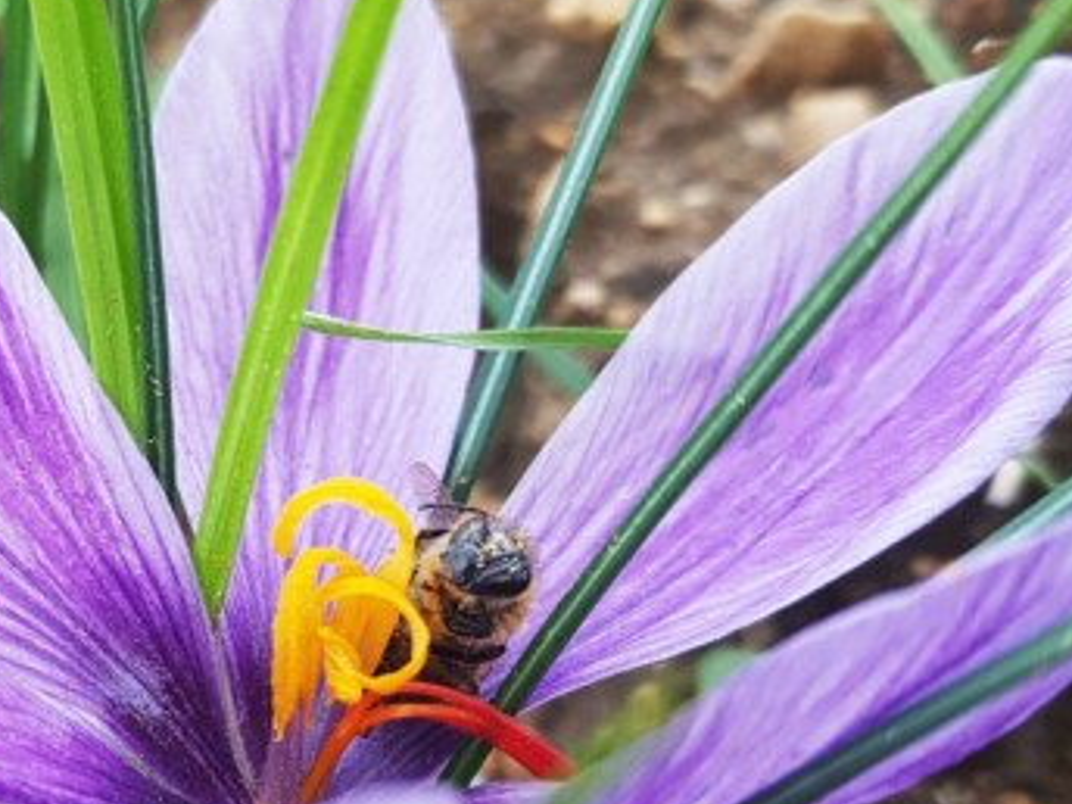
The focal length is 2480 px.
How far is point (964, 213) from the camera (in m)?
0.110
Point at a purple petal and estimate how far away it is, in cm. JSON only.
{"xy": [363, 266], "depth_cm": 12.8}
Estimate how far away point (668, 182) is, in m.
0.205
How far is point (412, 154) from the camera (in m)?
0.129
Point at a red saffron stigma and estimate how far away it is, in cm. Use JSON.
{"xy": [444, 715], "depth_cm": 11.1}
